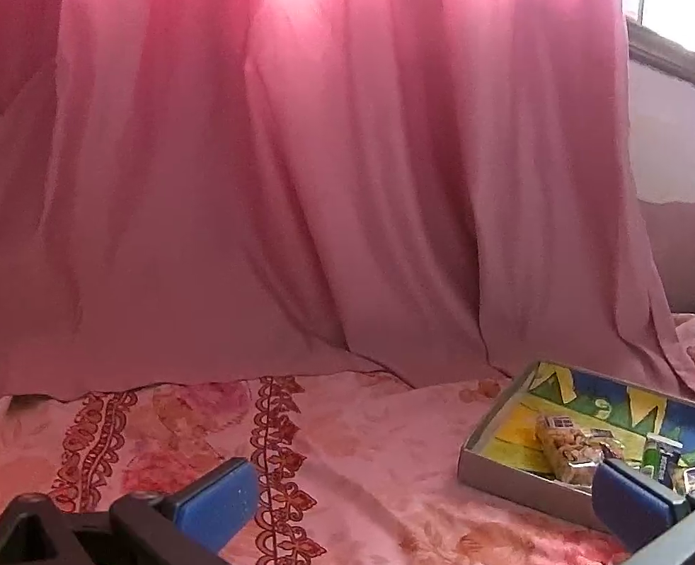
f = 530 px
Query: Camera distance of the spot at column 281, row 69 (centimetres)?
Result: Estimated at 57.8 centimetres.
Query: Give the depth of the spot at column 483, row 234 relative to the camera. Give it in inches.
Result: I'd estimate 27.5 inches.
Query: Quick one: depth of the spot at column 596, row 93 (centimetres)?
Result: Its depth is about 65.6 centimetres.
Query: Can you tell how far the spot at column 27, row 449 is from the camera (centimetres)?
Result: 39.2 centimetres from the camera.
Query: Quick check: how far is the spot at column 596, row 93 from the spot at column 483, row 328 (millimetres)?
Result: Around 389 millimetres.
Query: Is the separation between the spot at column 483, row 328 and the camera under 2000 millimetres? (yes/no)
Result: Yes
